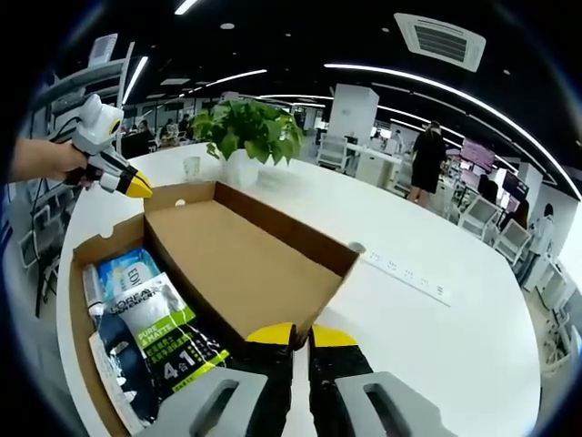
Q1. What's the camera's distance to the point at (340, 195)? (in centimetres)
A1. 67.9

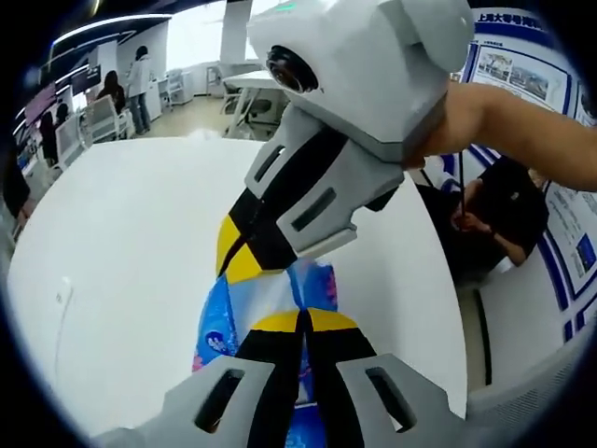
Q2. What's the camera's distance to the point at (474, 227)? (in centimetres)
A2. 57.0

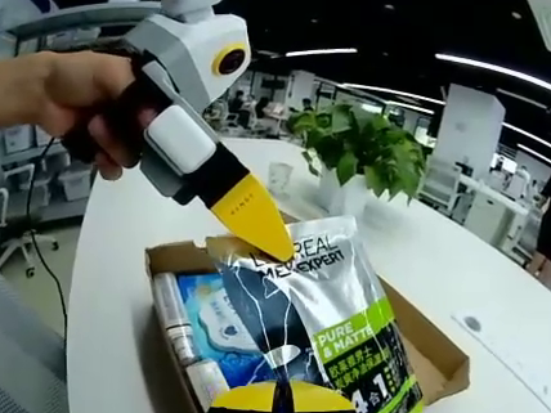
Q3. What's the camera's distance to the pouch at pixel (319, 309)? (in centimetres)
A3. 12.8

